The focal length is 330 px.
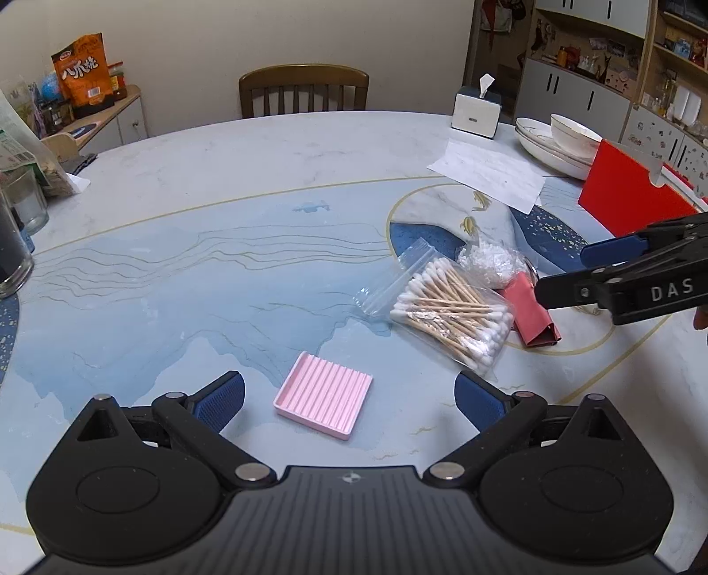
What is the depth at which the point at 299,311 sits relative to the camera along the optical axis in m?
0.220

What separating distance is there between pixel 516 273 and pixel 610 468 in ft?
0.648

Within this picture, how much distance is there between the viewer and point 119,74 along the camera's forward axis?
2.282ft

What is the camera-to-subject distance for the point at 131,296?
21.8 cm

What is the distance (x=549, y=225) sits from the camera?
13.03 inches

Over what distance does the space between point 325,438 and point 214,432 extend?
0.318 ft

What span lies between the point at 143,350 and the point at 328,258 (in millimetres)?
155

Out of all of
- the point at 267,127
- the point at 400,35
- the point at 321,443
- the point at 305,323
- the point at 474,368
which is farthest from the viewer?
the point at 400,35

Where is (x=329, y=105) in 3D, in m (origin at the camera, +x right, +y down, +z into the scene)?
(-0.077, -0.704, 1.091)

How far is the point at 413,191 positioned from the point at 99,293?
32.7cm

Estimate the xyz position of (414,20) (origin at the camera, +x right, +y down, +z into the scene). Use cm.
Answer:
(24.8, -106.6, 93.7)

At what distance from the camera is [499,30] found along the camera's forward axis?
2020 mm

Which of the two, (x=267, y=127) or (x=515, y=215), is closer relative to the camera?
(x=515, y=215)

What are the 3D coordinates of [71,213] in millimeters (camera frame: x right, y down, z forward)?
(-362, -106, 305)

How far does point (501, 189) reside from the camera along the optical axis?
37.8 centimetres

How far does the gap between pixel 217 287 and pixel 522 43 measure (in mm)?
3043

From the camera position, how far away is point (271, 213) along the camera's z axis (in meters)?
0.301

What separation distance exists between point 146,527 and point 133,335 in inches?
7.66

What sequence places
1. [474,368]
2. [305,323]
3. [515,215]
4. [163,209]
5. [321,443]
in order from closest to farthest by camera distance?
1. [321,443]
2. [474,368]
3. [305,323]
4. [163,209]
5. [515,215]

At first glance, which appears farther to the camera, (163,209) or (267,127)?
(267,127)

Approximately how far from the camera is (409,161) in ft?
1.348

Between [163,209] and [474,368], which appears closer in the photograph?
[474,368]

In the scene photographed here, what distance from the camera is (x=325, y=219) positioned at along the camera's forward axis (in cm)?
29.8
